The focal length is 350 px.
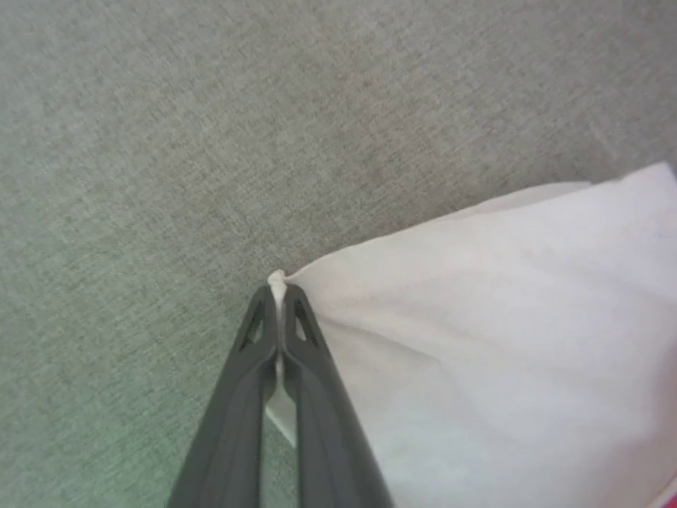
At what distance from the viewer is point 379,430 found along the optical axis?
10.3cm

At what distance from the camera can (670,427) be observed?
0.117 meters

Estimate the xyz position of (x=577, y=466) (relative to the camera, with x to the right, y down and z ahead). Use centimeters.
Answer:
(7.1, 6.3, 11.1)

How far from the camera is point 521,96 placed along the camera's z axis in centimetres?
12.2

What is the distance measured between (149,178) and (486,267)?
4.19 inches

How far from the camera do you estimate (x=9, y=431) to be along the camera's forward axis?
0.088m

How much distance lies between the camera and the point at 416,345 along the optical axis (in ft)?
0.351

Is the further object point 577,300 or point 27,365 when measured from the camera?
point 577,300

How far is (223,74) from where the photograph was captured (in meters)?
0.107

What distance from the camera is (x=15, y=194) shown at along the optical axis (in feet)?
0.306

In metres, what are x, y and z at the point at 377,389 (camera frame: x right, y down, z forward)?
(0.011, 0.039, 0.104)

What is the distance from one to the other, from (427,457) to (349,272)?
5.8 centimetres

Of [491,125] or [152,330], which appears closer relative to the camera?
[152,330]

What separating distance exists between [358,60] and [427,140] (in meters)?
0.035

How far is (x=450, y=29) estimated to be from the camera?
12.0cm

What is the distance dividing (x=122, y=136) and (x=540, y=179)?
0.441 ft

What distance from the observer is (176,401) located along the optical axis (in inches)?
3.79

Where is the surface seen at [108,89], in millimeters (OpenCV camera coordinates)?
(-74, -53, 101)

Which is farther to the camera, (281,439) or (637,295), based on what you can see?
(637,295)

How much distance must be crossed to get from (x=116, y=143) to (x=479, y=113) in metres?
0.117

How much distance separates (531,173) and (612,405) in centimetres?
7.5
